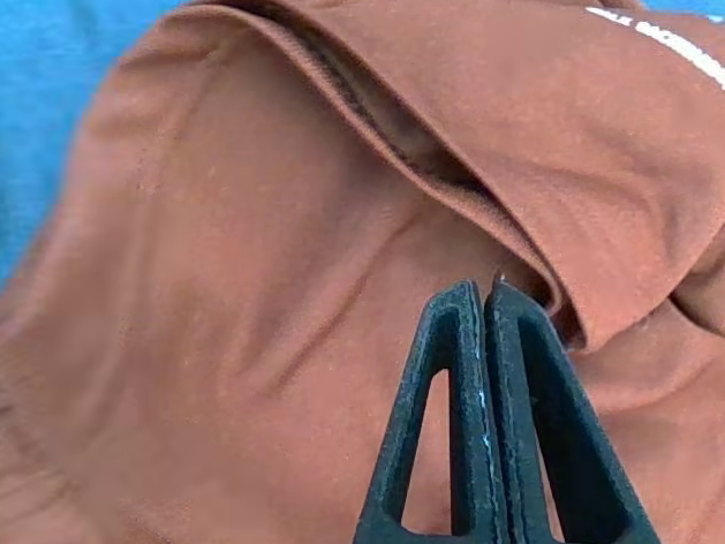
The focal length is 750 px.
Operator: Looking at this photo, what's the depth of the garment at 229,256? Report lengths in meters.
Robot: 0.197
